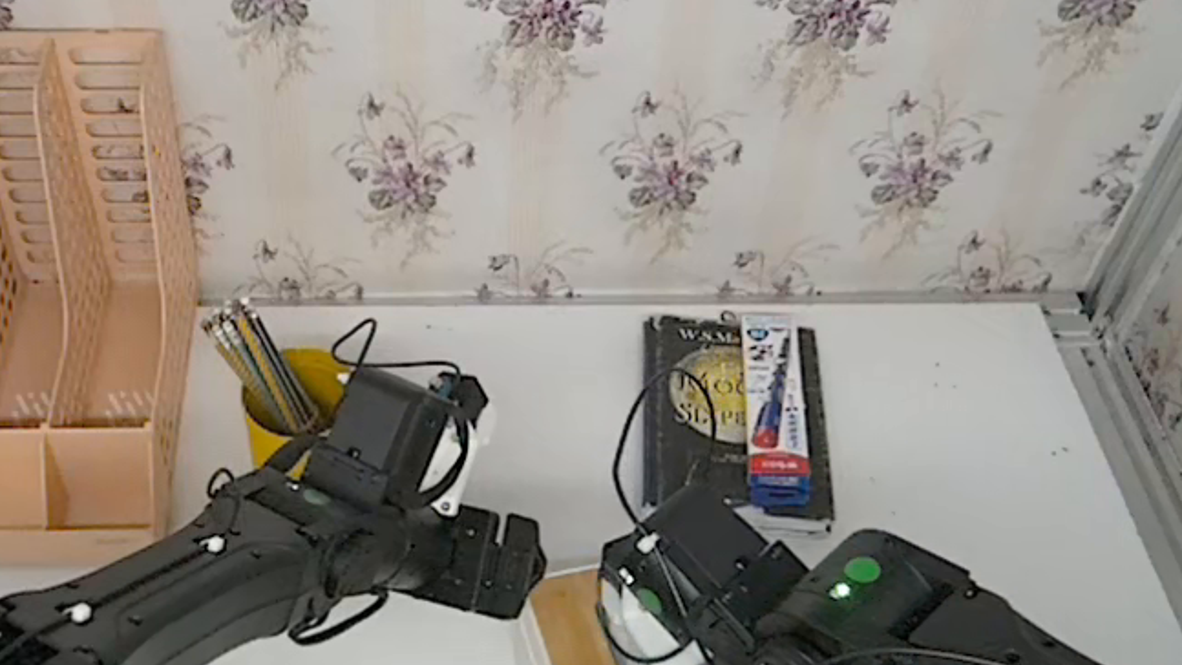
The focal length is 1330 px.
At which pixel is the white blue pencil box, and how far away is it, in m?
(777, 362), 1.144 m
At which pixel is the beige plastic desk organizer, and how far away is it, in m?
(13, 211), 1.170 m
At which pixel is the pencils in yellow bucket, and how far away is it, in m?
(254, 360), 0.988 m
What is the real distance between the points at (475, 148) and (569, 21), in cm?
14.3
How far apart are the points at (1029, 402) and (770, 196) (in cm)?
28.9
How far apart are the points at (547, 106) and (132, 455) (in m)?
0.451
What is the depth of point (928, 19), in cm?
107.4
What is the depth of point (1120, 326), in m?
1.265
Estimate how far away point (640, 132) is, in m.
1.148
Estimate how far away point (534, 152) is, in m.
1.160
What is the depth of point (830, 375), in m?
1.170
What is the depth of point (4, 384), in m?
1.160
